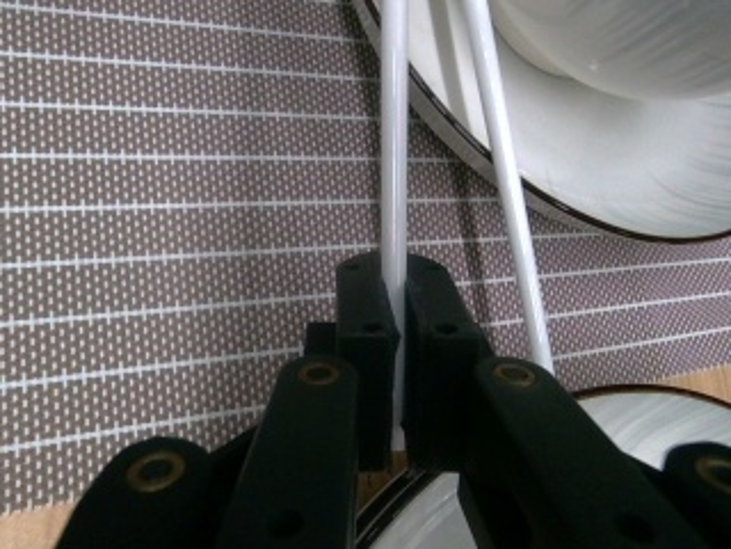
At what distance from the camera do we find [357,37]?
150 millimetres

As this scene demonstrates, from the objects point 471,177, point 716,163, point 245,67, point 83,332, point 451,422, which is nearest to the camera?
point 451,422

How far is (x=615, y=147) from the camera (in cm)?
17.3

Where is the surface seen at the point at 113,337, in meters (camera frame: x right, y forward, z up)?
(-0.057, 0.108, -0.014)

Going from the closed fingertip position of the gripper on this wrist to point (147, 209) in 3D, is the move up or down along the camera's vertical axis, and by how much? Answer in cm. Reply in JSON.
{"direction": "up", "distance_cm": 2.2}

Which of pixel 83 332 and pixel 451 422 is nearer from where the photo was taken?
pixel 451 422

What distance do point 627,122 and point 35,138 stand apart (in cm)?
18.2

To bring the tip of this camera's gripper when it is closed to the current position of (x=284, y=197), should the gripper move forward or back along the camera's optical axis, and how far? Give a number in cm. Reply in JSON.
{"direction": "forward", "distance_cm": 1.8}

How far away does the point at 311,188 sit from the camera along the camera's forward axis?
134mm

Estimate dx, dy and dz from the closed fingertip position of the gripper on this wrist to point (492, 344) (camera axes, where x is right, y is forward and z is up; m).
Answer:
(0.034, 0.034, -0.014)

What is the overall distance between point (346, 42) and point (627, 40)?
0.245ft

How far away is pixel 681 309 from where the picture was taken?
0.595 feet

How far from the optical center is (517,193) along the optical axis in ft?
0.380

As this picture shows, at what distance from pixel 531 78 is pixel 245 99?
0.097 metres

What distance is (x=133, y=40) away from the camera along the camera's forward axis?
0.123m

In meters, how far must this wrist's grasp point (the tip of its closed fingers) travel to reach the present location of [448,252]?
0.043

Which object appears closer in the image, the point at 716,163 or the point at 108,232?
the point at 108,232

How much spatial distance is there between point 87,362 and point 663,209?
169 millimetres

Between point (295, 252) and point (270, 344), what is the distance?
2.5cm

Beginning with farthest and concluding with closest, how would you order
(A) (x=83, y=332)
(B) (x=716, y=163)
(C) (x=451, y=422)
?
(B) (x=716, y=163)
(A) (x=83, y=332)
(C) (x=451, y=422)

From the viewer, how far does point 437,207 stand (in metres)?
0.149

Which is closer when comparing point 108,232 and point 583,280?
point 108,232

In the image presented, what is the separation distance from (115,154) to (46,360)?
0.164 feet

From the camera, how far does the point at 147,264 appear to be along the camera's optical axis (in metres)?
0.114

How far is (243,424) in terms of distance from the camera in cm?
11.6

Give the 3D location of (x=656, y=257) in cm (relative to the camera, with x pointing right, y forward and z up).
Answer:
(10.3, 18.2, 0.6)

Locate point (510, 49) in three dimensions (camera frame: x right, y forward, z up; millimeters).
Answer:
(47, 164, 74)
